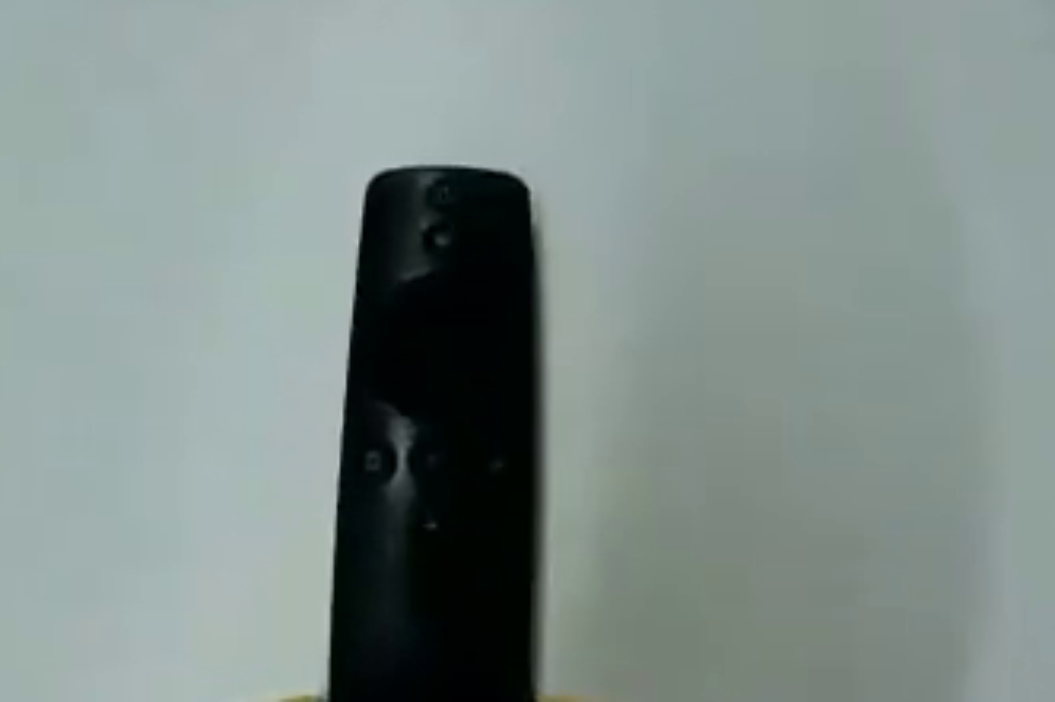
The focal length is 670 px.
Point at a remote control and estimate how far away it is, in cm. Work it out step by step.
Location: (436, 506)
Opposite edges: (339, 520), (538, 539)
Span in pixels = sqrt((538 - 339)^2 + (539 - 520)^2) = 200 px
Real span: about 3.7 cm
Depth = focal length * real span / span in pixels = 670 * 3.7 / 200 = 12.4 cm
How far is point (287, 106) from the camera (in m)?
0.18
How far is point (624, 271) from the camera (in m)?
0.16
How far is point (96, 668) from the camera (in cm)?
13.8
